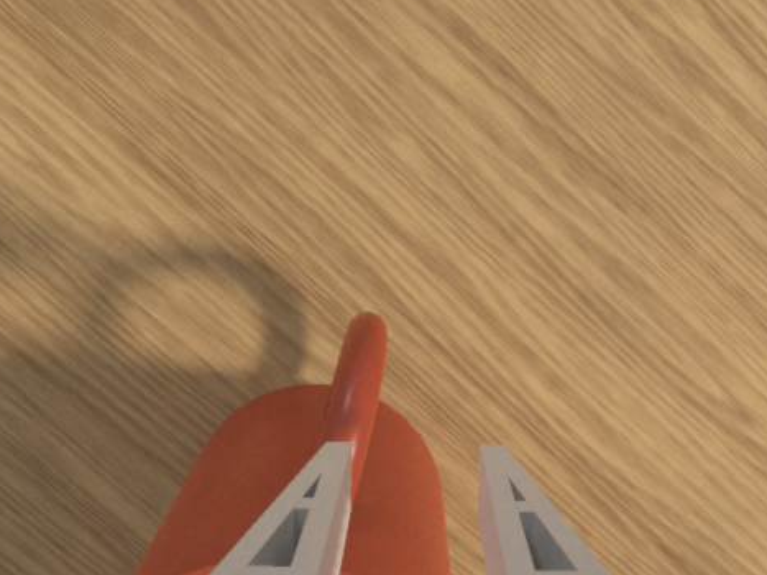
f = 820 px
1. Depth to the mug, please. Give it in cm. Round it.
20 cm.
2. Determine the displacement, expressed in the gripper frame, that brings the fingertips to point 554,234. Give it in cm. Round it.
Right: 4 cm, then up: 3 cm, then forward: 10 cm.
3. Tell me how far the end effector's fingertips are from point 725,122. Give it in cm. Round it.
15 cm.
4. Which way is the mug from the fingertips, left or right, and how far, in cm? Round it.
Left: 3 cm.
